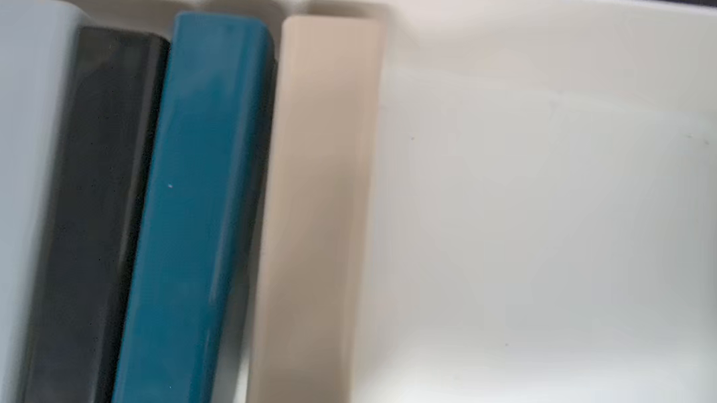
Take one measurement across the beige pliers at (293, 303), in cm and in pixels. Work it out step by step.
Actual size ≈ 2.4 cm
Edge pixels: (255, 300), (356, 309)
Apparent size = √((356 - 255)² + (309 - 300)²) = 101 px
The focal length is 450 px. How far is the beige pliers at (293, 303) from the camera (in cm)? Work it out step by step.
Depth = focal length · actual size / apparent size = 450 · 2.4 / 101 = 10.7 cm
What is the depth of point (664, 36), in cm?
10.9
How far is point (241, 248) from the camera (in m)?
0.12
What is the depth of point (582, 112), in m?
0.14
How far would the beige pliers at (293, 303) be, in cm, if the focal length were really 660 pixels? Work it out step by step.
Depth = focal length · actual size / apparent size = 660 · 2.4 / 101 = 15.7 cm
